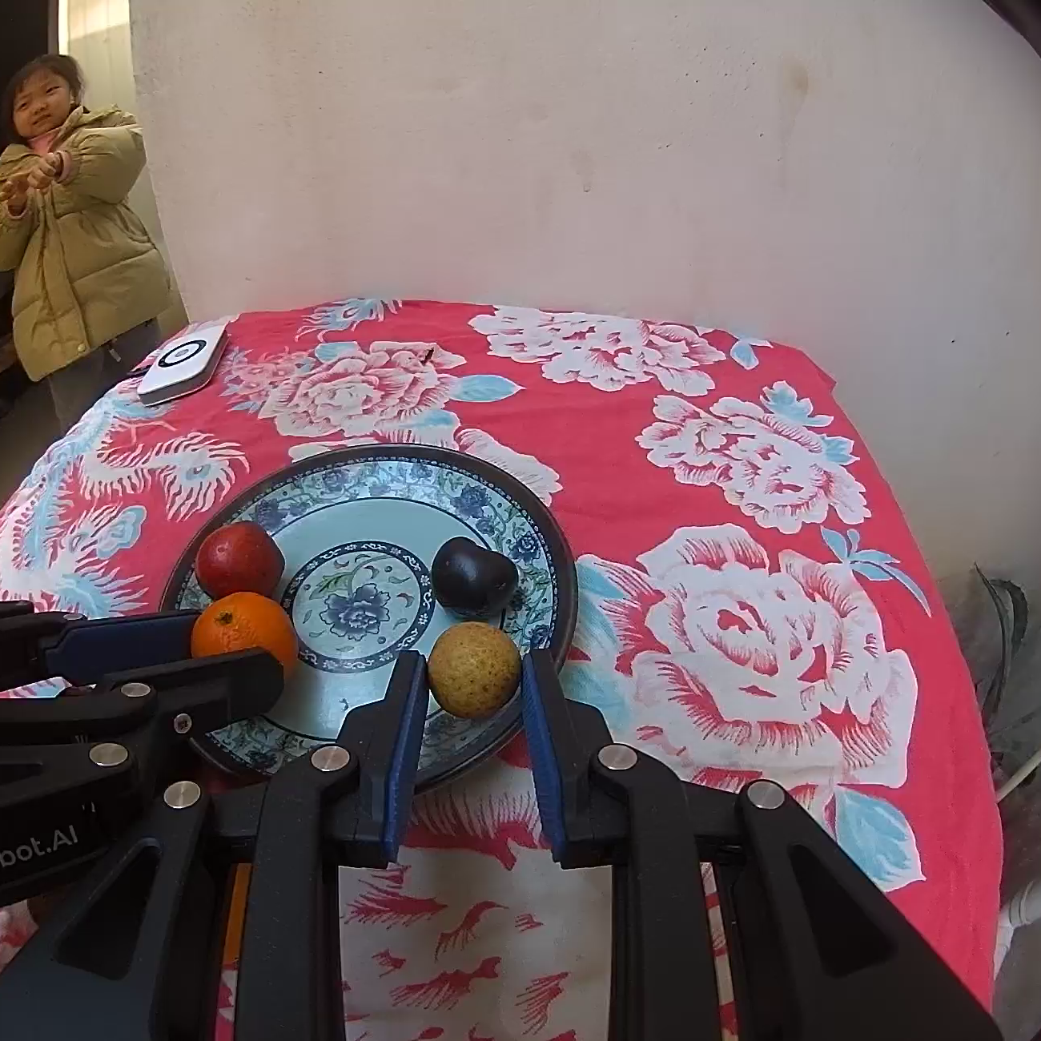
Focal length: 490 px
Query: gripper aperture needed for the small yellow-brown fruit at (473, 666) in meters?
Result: Approximately 0.022 meters
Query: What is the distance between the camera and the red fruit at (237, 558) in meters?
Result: Approximately 0.149 meters
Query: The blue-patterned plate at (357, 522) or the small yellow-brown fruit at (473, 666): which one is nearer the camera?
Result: The small yellow-brown fruit
